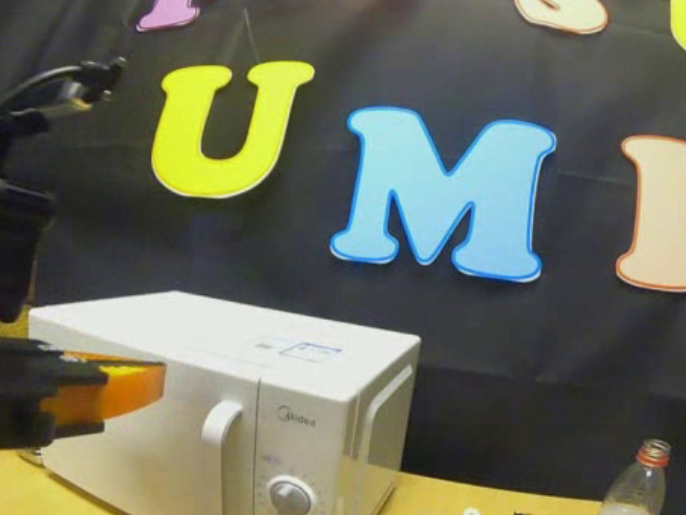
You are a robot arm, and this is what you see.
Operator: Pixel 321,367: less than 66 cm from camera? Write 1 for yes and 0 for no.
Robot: 1
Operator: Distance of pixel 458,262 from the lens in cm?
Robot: 74.3
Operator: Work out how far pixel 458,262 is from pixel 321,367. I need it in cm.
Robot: 40.2
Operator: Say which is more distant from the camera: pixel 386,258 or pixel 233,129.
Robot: pixel 233,129
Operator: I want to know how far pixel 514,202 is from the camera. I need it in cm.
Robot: 72.2
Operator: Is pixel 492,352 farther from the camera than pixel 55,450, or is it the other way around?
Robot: pixel 492,352
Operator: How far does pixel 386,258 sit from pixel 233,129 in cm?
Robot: 42.4
